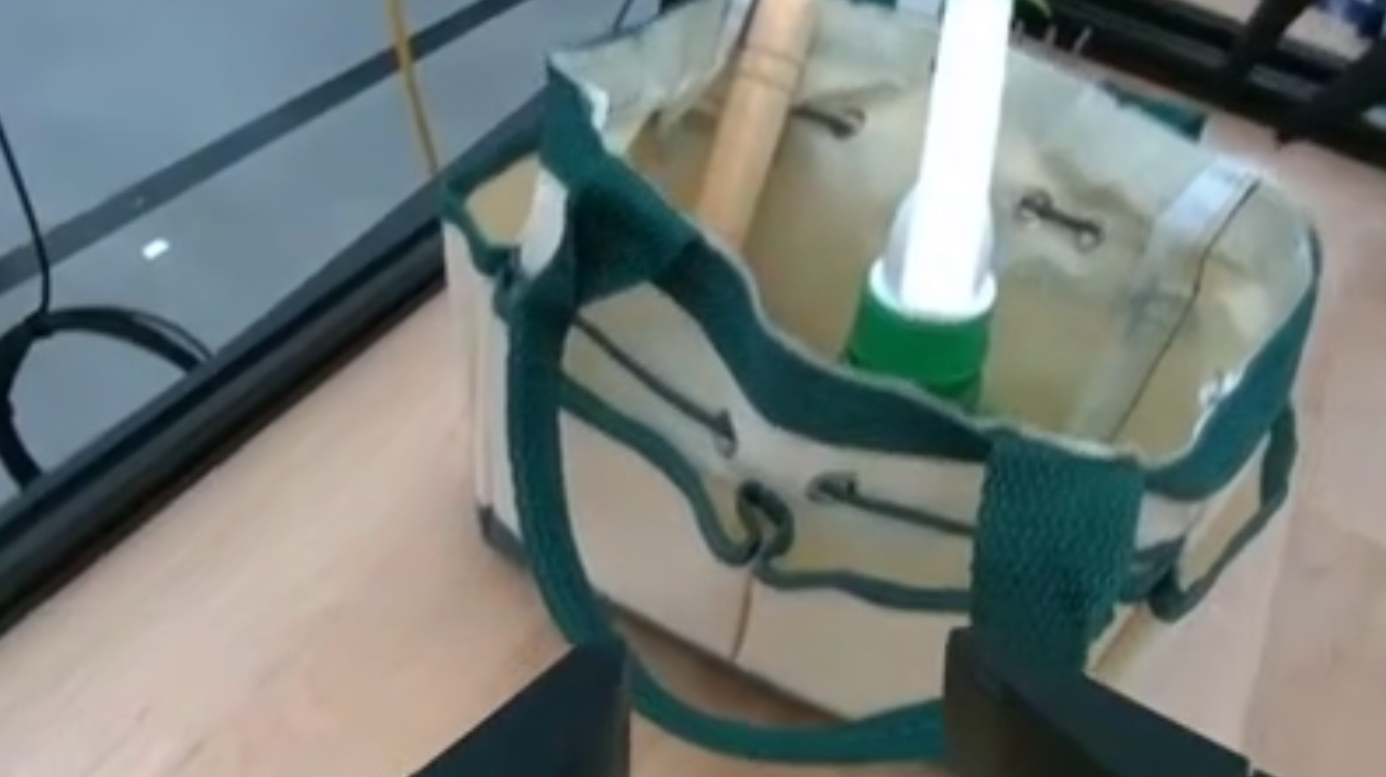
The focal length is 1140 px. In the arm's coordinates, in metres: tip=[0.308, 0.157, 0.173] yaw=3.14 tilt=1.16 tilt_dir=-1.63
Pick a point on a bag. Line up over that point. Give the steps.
Bag: at (817, 516)
Where the gripper would land: below the picture
Error right in the picture ≈ 0.026 m
Error up in the picture ≈ 0.087 m
Picture right, in the arm's axes = (cos(yaw), sin(yaw)) = (cos(3.14), sin(3.14)) = (-1.000, 0.002)
Picture up, in the arm's axes = (-sin(yaw), cos(yaw)) = (-0.002, -1.000)
Move = error right · picture right + error up · picture up = 0.026 · (-1.000, 0.002) + 0.087 · (-0.002, -1.000) = (-0.026, -0.087) m
Target = tip + move = (0.308, 0.157) + (-0.026, -0.087) = (0.282, 0.070) m
Length of the move = √((-0.026)² + (-0.087)²) = 0.091 m
Lined up already (within 0.02 m)? 0.091 ≥ 0.02, so no
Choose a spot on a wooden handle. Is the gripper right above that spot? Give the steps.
Wooden handle: at (785, 12)
Where the gripper would land: below the picture
Error right in the picture ≈ 0.023 m
Error up in the picture ≈ 0.235 m
Picture right, in the arm's axes = (cos(yaw), sin(yaw)) = (cos(3.14), sin(3.14)) = (-1.000, 0.002)
Picture up, in the arm's axes = (-sin(yaw), cos(yaw)) = (-0.002, -1.000)
Move = error right · picture right + error up · picture up = 0.023 · (-1.000, 0.002) + 0.235 · (-0.002, -1.000) = (-0.023, -0.235) m
Target = tip + move = (0.308, 0.157) + (-0.023, -0.235) = (0.285, -0.078) m
Length of the move = √((-0.023)² + (-0.235)²) = 0.236 m
Lined up (within 0.02 m)? 0.236 ≥ 0.02, so no
